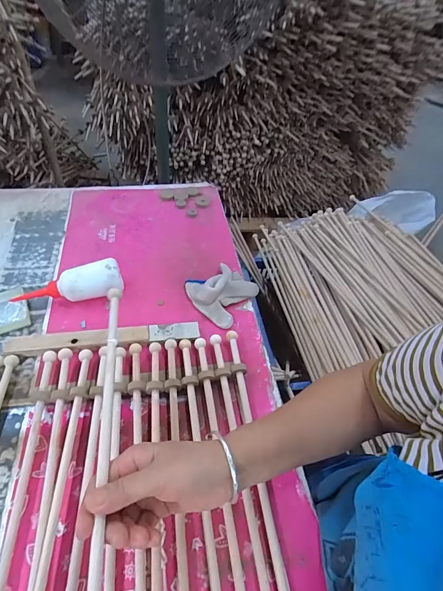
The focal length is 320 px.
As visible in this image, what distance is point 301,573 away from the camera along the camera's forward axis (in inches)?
13.76

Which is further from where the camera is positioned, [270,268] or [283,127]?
[283,127]

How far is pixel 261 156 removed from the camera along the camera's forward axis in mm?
1444

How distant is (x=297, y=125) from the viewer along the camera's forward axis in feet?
4.473

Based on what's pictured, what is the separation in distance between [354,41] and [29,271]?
4.394 feet

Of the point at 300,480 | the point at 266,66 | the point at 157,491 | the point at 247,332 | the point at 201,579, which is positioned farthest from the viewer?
the point at 266,66

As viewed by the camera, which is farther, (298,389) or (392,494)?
(298,389)

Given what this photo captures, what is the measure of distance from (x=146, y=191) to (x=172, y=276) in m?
0.284

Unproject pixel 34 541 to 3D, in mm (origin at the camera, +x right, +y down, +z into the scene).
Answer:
(-204, 268, 349)

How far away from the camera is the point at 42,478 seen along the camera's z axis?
38.8cm

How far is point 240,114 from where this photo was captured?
1.297 m

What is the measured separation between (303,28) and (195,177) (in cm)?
66.1

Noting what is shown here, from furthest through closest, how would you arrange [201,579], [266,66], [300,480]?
[266,66]
[300,480]
[201,579]

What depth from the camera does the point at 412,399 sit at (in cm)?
29.5

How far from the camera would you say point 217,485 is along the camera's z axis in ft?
0.979

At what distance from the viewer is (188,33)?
3.565 feet

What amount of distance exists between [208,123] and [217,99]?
0.317 feet

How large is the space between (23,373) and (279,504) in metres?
0.397

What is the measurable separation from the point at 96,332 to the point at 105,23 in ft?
3.718

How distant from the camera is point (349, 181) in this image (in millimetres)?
1585

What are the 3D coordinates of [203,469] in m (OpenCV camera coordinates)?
(-0.017, 0.160, 0.294)

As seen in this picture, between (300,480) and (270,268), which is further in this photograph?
(270,268)

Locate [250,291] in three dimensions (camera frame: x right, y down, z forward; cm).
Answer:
(5.3, -0.7, 59.2)
